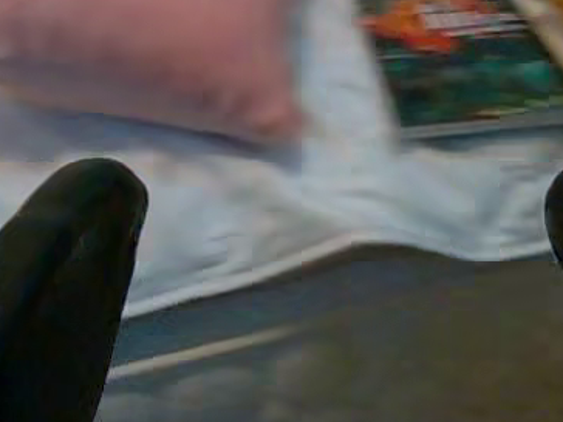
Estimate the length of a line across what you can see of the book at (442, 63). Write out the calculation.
Actual span ≈ 12.9 cm
Edges: (382, 77), (541, 41)
Span in pixels = sqrt((541 - 382)^2 + (77 - 41)^2) = 163 px
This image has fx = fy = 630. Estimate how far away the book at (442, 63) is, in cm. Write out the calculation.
Distance from the camera = focal length * actual span / span in pixels = 630 * 12.9 / 163 = 49.9 cm
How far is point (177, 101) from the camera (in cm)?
38.8
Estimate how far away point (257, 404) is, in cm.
41.8
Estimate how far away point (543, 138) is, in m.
0.44
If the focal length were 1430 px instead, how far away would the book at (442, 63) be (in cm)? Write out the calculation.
Distance from the camera = focal length * actual span / span in pixels = 1430 * 12.9 / 163 = 113.2 cm
